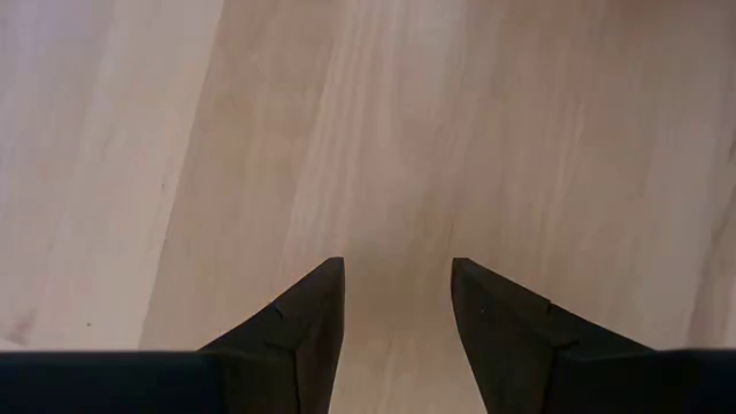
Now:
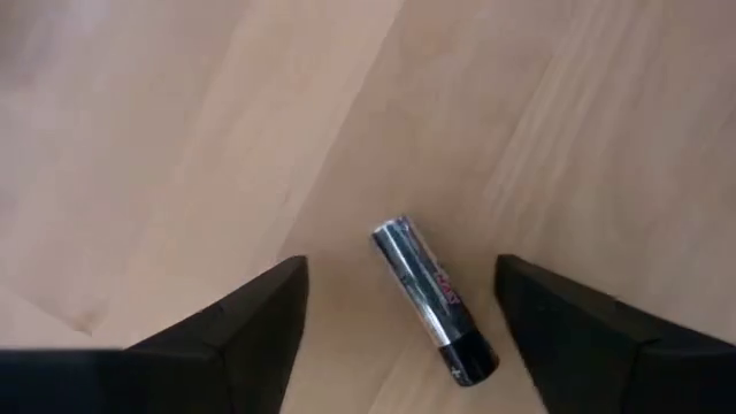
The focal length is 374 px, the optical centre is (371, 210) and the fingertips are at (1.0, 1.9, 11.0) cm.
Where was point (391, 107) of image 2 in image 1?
[227, 97]
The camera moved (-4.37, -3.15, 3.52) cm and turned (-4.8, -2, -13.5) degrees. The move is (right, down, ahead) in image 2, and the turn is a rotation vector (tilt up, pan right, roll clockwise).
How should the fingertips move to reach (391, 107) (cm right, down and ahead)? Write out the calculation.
Same point in image 1: (227, 97)
Lens distortion: small
With the camera's turn undone = (227, 97) rotated by (4.8, 2, 13.5) degrees = (272, 34)
Shift in x = 272 - 391 = -119 px
Pixels from centre = 272 - 371 = -99 px
Depth = (focal length * move right - pixels from centre * move ahead) / shift = (374 * (-4.37) - (-99) * 3.52) / (-119) = (-1634.38 - (-348.48)) / (-119) = -1285.9 / (-119) = 10.8 cm
Right of the camera = (x - centre x) * depth / focal length = (391 - 371) * 10.8 / 374 = 0.6 cm
Down from the camera = (y - centre y) * depth / focal length = (107 - 210) * 10.8 / 374 = -3.0 cm
Offset = (right, down, depth) - fingertips = (0.6, -3.0, 10.8) - (1.0, 1.9, 11.0) = (-0.4, -4.9, -0.2) cm
Would the fingertips close on that exact spot? no
